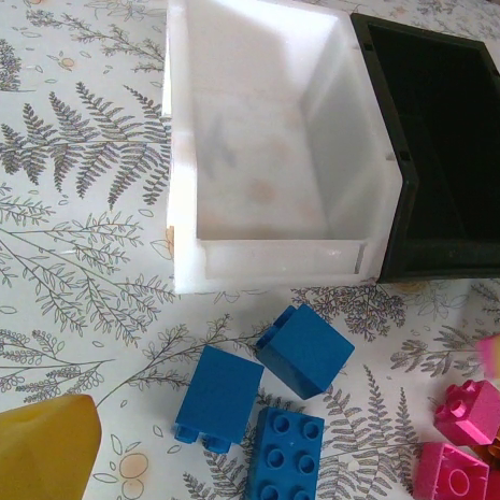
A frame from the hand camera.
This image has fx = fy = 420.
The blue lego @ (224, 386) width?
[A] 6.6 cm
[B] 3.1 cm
[B]
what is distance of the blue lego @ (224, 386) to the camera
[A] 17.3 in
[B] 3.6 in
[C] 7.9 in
[C]
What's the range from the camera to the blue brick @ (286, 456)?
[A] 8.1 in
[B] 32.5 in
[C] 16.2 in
[A]
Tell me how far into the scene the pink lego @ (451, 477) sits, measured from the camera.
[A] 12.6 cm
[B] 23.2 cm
[B]
